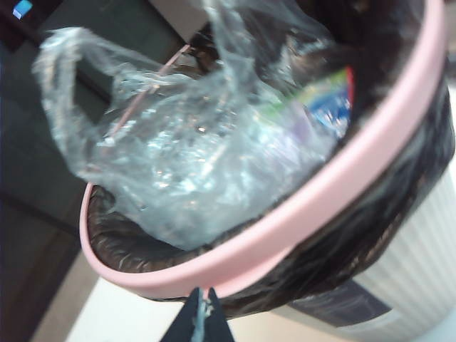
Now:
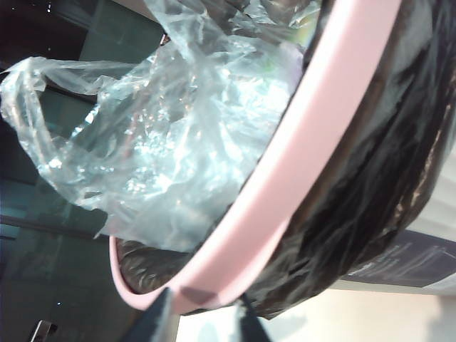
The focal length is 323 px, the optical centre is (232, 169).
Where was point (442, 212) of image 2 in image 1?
[376, 272]
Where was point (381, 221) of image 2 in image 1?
[340, 265]
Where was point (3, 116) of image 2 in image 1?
[36, 70]
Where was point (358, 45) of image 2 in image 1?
[379, 147]
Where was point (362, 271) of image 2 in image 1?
[302, 301]
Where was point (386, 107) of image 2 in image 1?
[378, 189]
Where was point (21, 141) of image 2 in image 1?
[44, 100]
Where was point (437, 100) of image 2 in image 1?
[406, 193]
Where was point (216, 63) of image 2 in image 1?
[248, 102]
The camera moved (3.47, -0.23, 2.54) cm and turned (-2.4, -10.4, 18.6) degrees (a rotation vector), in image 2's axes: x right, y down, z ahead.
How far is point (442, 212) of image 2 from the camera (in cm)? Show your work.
Match in image 1: (376, 272)
Lens distortion: small
Without the rotation = (376, 272) rotated by (2.4, 10.4, -18.6) degrees = (478, 202)
Disparity in x = 478 − 442 = 36 px
Pixels from centre = 478 − 232 = 246 px
Depth = (focal length × move right − pixels from centre × move ahead) ÷ disparity = (323 × 3.47 − 246 × 2.54) ÷ 36 = (1120.81 − 624.84) ÷ 36 = 495.97 ÷ 36 = 13.8 cm
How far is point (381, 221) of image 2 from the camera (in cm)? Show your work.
Match in image 1: (340, 265)
Lens distortion: small
Without the rotation = (340, 265) rotated by (2.4, 10.4, -18.6) degrees = (434, 206)
Disparity in x = 434 − 381 = 53 px
Pixels from centre = 434 − 232 = 202 px
Depth = (focal length × move right − pixels from centre × move ahead) ÷ disparity = (323 × 3.47 − 202 × 2.54) ÷ 53 = (1120.81 − 513.08) ÷ 53 = 607.73 ÷ 53 = 11.5 cm
